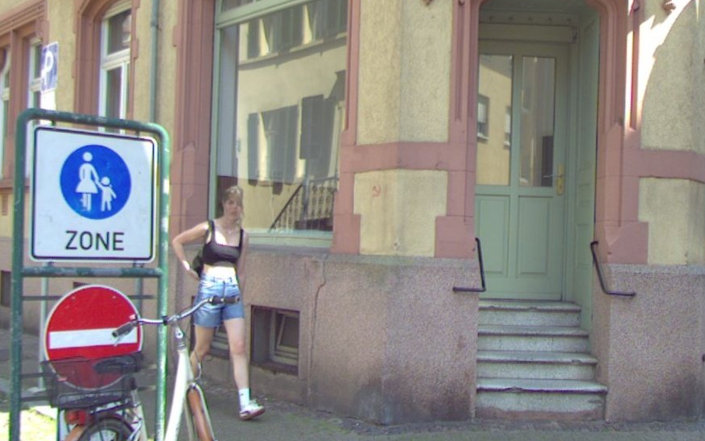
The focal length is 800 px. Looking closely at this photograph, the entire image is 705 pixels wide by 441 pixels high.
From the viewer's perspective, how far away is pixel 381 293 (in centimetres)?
583

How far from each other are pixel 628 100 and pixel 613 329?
5.39ft

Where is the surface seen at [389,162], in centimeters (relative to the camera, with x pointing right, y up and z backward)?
(28, 42, -599)

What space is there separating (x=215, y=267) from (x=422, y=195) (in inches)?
69.0

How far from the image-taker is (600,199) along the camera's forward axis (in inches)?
244

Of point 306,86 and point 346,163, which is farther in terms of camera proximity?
point 306,86

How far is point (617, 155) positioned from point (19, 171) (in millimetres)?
4145

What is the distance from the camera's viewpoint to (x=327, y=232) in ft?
22.5

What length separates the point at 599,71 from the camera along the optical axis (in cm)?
634

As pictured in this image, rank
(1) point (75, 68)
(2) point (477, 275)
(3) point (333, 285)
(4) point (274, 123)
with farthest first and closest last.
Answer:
(1) point (75, 68), (4) point (274, 123), (3) point (333, 285), (2) point (477, 275)

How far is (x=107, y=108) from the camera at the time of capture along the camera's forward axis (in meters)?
10.3

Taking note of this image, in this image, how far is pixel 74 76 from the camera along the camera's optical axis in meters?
10.3

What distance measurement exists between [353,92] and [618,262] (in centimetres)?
236

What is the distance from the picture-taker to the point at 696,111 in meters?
5.97

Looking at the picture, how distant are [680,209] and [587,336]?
1.18 m

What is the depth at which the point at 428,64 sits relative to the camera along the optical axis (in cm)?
592

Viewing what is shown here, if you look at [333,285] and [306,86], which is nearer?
[333,285]

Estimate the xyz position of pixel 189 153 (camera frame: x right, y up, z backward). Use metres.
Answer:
(-1.66, 0.66, -8.20)

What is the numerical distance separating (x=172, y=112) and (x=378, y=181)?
325cm

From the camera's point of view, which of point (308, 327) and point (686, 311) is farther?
point (308, 327)

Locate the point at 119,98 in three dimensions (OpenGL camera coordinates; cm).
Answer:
(-290, 147, -1006)

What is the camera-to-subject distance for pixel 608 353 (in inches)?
232

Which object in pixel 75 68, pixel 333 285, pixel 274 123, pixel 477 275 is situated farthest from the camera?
pixel 75 68
